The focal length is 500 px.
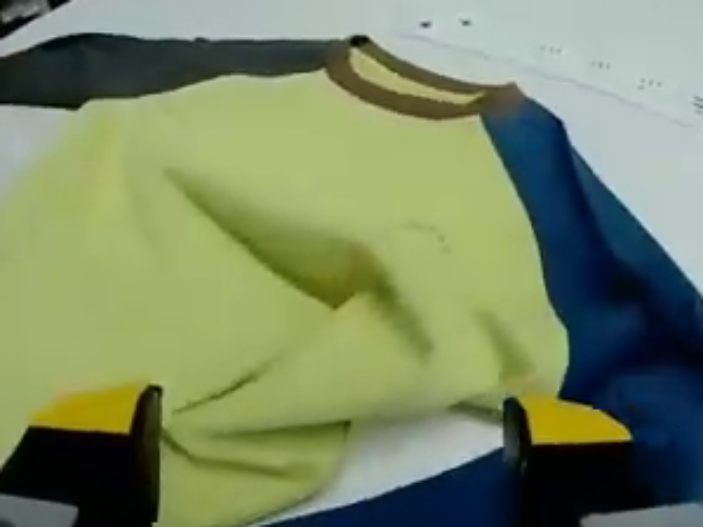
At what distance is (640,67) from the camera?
0.315m

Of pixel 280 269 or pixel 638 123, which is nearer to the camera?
pixel 280 269

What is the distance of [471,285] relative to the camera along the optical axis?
20.2cm

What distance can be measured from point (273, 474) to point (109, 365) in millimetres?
83

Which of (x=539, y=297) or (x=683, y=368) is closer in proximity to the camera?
(x=683, y=368)

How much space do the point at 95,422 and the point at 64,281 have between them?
0.158 m

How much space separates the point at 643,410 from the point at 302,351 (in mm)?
127

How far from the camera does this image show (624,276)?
0.185 metres

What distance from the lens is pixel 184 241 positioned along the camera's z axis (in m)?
0.229

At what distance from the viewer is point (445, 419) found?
0.169 meters

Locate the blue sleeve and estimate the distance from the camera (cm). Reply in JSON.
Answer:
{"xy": [598, 358], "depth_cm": 17.1}

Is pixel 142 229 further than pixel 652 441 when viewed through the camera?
Yes

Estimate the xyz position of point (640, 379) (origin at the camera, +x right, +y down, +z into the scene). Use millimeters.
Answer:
(106, 47, 158)

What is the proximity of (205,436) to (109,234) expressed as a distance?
0.410 ft

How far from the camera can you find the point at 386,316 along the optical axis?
0.577ft

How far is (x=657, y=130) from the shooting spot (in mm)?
266

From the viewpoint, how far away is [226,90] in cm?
31.2

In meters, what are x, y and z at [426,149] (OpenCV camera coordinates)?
(0.041, -0.061, 0.260)
